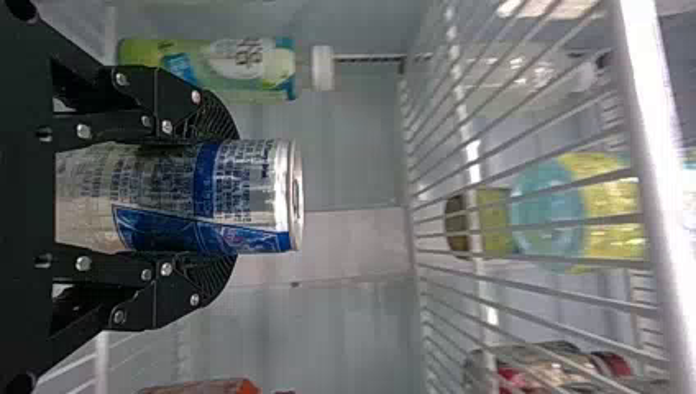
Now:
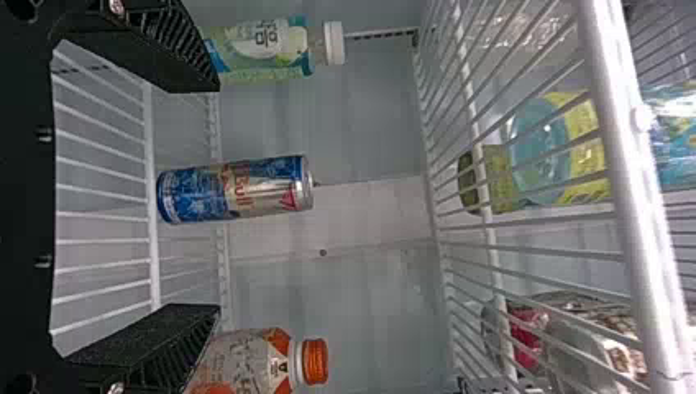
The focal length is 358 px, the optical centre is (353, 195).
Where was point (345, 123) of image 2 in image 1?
[325, 148]
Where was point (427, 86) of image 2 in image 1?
[414, 116]
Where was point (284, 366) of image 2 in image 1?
out of view
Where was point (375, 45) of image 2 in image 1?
[361, 69]
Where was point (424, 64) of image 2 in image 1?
[411, 94]
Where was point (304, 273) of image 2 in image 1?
[274, 306]
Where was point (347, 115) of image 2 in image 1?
[327, 139]
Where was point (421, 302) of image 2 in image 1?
[396, 340]
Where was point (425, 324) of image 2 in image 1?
[400, 363]
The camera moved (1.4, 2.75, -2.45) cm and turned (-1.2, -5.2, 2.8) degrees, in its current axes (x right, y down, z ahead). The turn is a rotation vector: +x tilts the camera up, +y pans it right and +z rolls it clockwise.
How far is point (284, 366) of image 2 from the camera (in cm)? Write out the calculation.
In image 1: out of view, so can't triangulate
Depth ≈ 30.0 cm
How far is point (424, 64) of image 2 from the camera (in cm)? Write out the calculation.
In image 1: (411, 94)
Lens distortion: small
With the camera's turn undone = (411, 94) rotated by (1.2, 5.2, -2.8) degrees = (440, 80)
Parallax in x = 440 − 424 = 16 px
Pixels from centre = 440 − 353 = 87 px
Depth = (focal length × move right − pixels from centre × move ahead) ÷ parallax = (358 × 1.4 − 87 × (-2.45)) ÷ 16 = (501.2 − (-213.15)) ÷ 16 = 714.35 ÷ 16 = 44.6 cm
